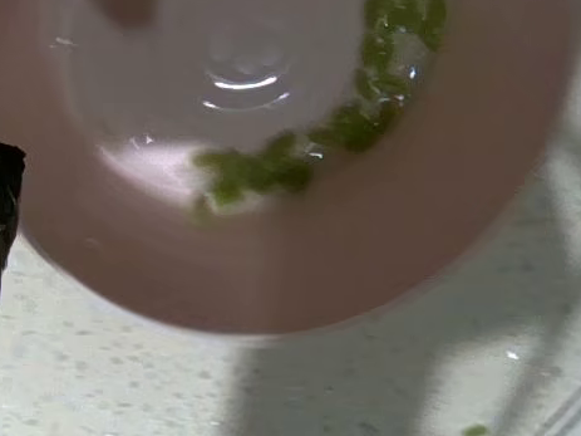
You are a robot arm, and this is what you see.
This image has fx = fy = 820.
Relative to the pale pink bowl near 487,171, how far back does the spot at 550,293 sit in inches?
2.3
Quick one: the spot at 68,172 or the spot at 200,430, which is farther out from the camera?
spot at 200,430
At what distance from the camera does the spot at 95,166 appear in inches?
7.8
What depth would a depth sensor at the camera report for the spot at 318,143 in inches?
8.2
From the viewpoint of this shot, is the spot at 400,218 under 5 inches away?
No.
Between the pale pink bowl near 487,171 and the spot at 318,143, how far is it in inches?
1.6
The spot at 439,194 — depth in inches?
7.8
